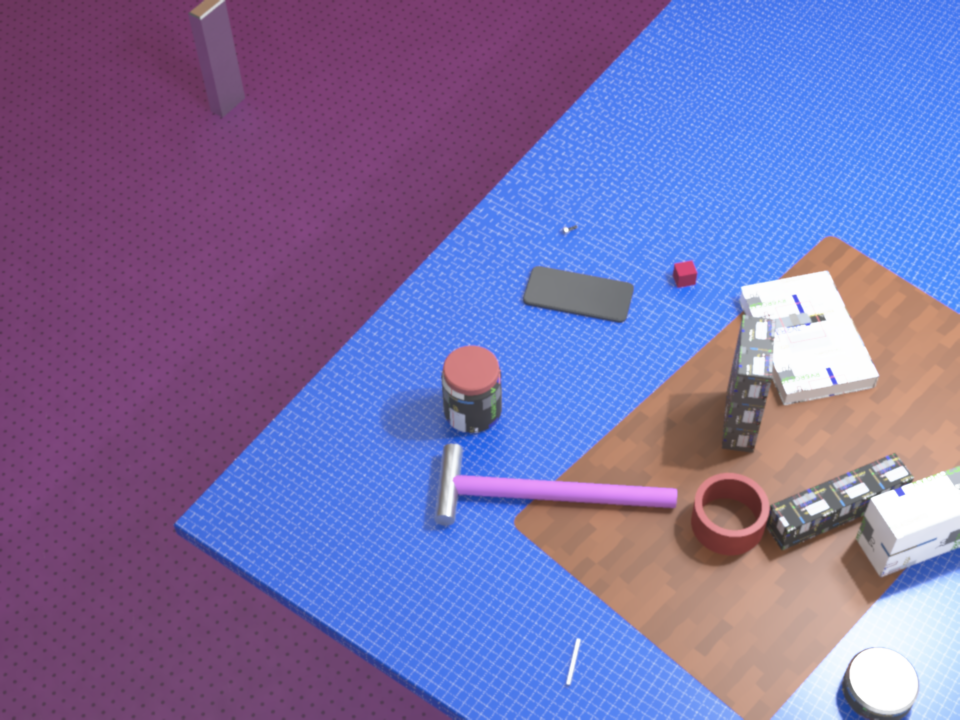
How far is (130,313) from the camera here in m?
3.229

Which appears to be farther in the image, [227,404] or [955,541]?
[227,404]

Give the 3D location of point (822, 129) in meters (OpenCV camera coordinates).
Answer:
(0.550, -0.370, 2.238)

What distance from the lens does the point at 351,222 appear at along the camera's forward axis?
3.386 metres

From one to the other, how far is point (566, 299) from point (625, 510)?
1.172ft

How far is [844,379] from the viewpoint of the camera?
1.906 meters

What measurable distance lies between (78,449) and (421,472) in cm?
138.7

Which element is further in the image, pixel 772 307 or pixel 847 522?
pixel 772 307

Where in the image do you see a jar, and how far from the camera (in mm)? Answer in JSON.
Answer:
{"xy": [471, 389], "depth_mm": 1819}

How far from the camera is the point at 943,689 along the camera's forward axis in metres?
1.665

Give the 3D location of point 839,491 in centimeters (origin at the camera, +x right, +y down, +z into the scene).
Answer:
(45.7, 16.7, 177.2)

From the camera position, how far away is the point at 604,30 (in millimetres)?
3792

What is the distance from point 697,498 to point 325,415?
1.711 ft

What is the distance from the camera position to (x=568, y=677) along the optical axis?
1.677m

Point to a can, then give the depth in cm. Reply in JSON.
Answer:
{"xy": [880, 684], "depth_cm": 163.3}

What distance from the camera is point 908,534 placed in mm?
1679

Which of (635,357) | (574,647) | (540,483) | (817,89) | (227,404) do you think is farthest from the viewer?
(227,404)

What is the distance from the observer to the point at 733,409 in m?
1.799

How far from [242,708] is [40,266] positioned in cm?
126.4
